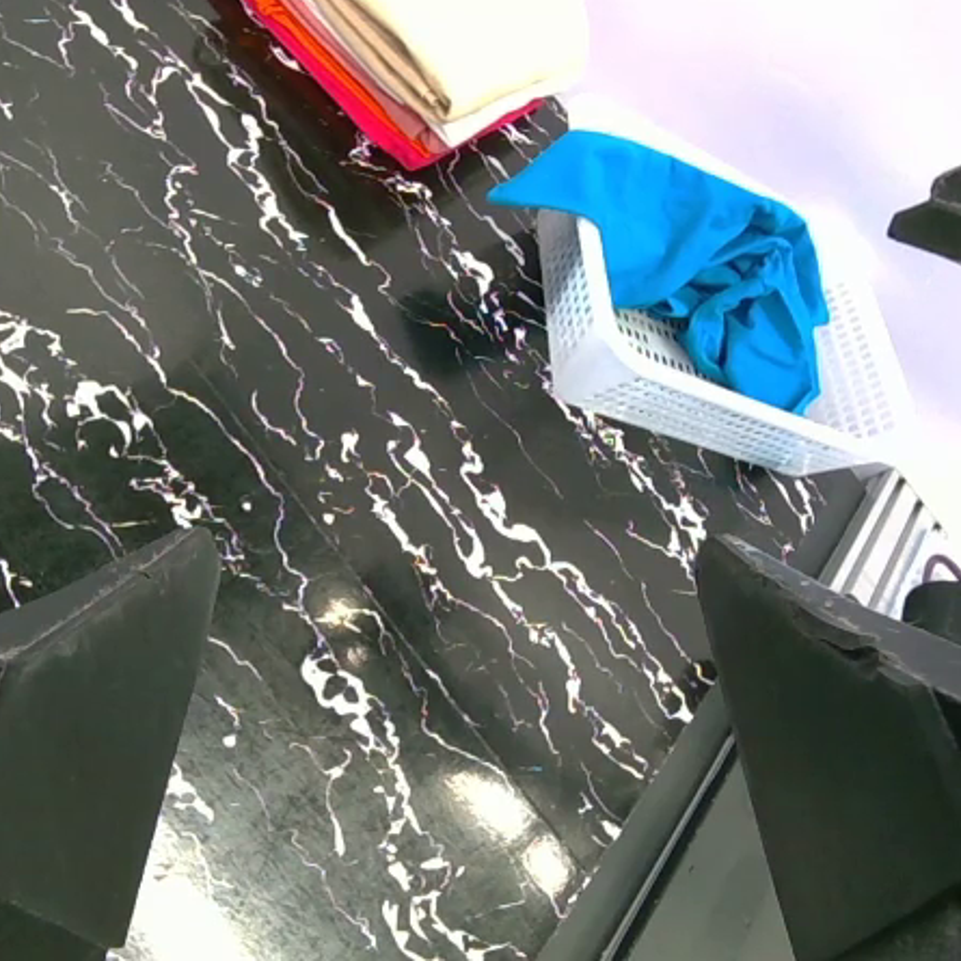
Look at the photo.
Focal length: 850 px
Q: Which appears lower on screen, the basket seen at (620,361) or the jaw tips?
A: The jaw tips are lower in the photo.
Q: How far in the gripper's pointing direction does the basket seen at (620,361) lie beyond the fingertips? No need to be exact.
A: That'd be 308 millimeters.
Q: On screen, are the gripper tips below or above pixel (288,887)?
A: In the camera image, the gripper tips are above pixel (288,887).
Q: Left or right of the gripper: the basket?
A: Right for the basket.
